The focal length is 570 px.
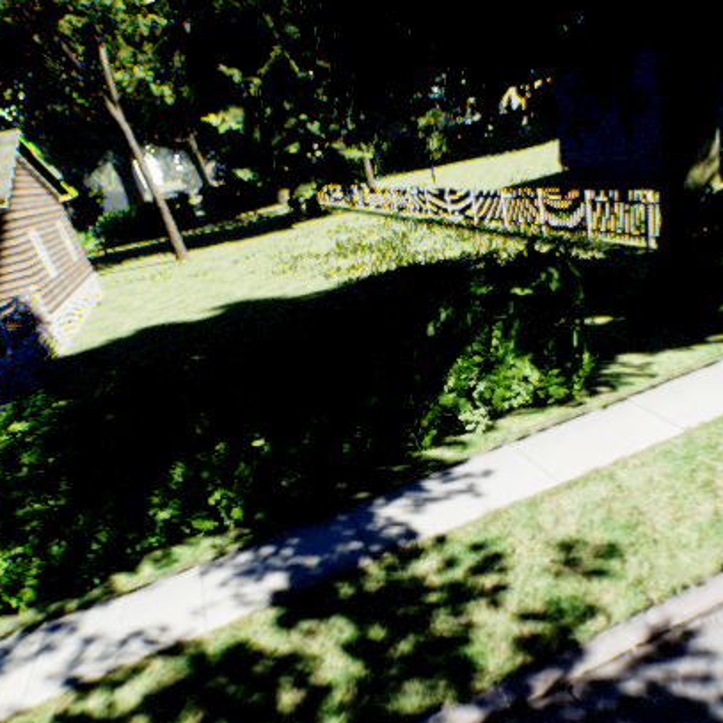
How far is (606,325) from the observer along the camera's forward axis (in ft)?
33.7

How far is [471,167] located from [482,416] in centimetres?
4539

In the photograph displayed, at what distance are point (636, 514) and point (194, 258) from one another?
33.3 meters

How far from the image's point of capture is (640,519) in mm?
5199

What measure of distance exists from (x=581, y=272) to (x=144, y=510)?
647 centimetres

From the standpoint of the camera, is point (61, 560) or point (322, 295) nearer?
point (61, 560)

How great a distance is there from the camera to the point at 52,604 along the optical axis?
650 centimetres

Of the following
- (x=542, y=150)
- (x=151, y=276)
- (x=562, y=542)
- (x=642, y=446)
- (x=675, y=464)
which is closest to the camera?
(x=562, y=542)

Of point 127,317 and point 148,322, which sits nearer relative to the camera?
point 148,322

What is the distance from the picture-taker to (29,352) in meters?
16.6

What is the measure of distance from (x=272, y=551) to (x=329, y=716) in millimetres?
2406

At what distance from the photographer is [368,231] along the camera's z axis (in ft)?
93.6

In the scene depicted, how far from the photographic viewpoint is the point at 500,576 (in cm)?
500

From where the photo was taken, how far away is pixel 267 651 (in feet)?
16.1

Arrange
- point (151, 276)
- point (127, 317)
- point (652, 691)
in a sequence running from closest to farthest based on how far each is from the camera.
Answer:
point (652, 691)
point (127, 317)
point (151, 276)

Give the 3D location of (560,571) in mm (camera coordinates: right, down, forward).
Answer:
(1826, 1922, 4856)

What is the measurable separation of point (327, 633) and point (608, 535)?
111 inches

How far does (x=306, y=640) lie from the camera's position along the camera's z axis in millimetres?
4912

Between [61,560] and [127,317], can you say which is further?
[127,317]

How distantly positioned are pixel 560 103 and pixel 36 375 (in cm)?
2410

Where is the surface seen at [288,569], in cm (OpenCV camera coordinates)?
(-77, 224, 594)

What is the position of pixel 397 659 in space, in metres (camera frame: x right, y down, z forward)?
(0.30, 2.48, 4.43)

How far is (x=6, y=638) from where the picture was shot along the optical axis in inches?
241
